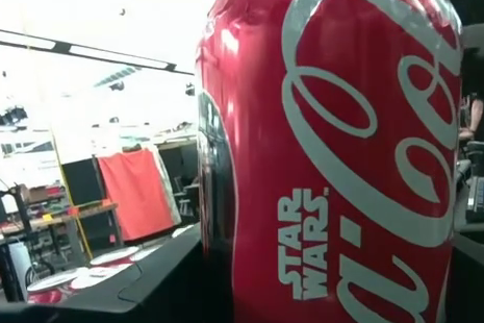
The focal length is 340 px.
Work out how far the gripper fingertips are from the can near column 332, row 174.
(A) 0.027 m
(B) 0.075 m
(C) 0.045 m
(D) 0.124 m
(C) 0.045 m

